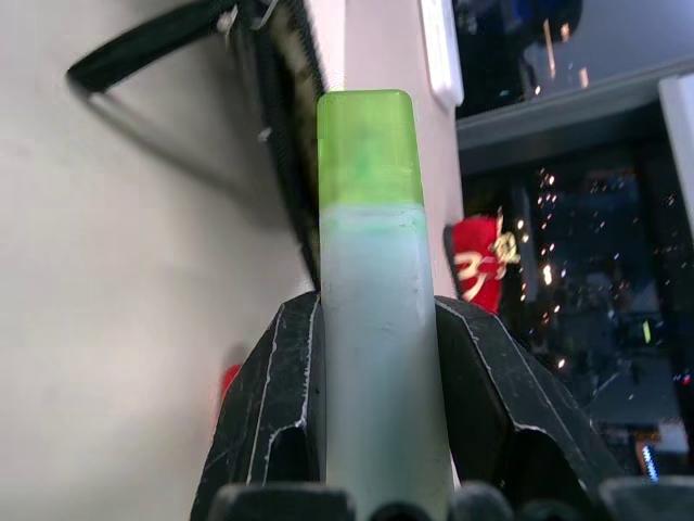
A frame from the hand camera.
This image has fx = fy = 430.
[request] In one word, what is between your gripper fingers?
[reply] Tube
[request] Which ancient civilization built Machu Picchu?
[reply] The Inca
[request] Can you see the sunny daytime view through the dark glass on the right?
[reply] No, the view on the right is dark with small glowing lights, not sunny.
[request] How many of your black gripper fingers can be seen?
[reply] Two of my gripper fingers are visible.
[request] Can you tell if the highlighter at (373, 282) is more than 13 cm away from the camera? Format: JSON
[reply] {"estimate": false}
